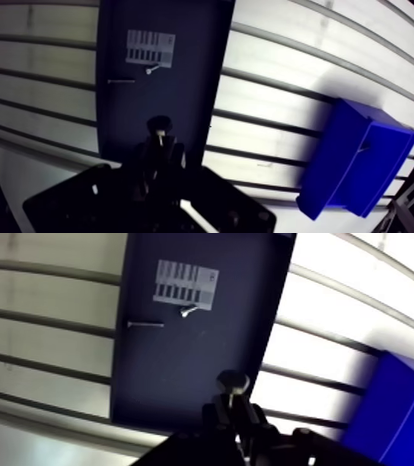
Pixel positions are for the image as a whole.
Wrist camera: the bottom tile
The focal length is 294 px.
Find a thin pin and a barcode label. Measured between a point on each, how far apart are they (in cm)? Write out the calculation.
Thin pin: pixel (145, 324), depth ≈ 24.6 cm
Barcode label: pixel (186, 283), depth ≈ 23.5 cm
Difference in the image plane ≈ 4.8 cm
Depth difference = 24.6 − 23.5 = 1.1 cm
Straight-line distance = √(difference in the image plane² + depth difference²) = √(4.8² + 1.1²) = 4.9 cm
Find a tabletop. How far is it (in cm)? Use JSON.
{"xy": [25, 316], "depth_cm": 25.6}
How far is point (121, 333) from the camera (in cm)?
25.0
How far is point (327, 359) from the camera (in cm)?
27.4
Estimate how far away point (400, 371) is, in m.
0.237
